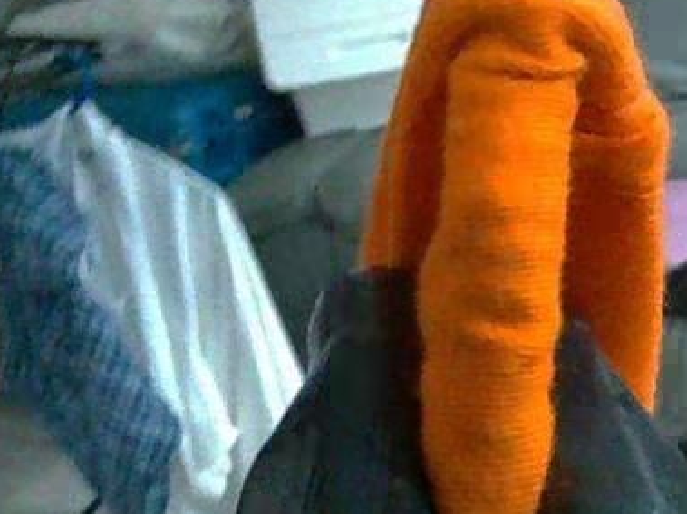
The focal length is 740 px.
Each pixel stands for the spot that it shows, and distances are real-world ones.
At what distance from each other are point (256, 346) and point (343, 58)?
559mm

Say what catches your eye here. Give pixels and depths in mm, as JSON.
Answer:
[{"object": "cloth", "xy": [524, 190], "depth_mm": 60}]

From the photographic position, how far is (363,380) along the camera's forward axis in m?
0.065

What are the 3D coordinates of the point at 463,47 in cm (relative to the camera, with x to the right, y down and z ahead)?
(1.1, -1.9, 6.6)

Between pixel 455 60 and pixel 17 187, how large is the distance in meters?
0.830

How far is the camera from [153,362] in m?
0.878

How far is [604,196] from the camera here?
3.15 inches

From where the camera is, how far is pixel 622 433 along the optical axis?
6.1cm

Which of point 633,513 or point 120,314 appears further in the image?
point 120,314

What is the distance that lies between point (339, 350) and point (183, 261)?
2.805 feet

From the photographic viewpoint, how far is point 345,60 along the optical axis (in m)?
1.225

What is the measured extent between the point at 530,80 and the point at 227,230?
0.827 m

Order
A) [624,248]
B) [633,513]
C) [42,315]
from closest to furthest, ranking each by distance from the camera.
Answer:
[633,513], [624,248], [42,315]

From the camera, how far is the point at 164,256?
906 millimetres

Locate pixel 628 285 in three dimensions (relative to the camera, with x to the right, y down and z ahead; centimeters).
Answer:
(3.5, 0.4, 8.8)

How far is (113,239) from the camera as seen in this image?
0.904 meters

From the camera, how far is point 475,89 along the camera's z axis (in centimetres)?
6.3

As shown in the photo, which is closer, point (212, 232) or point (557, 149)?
point (557, 149)
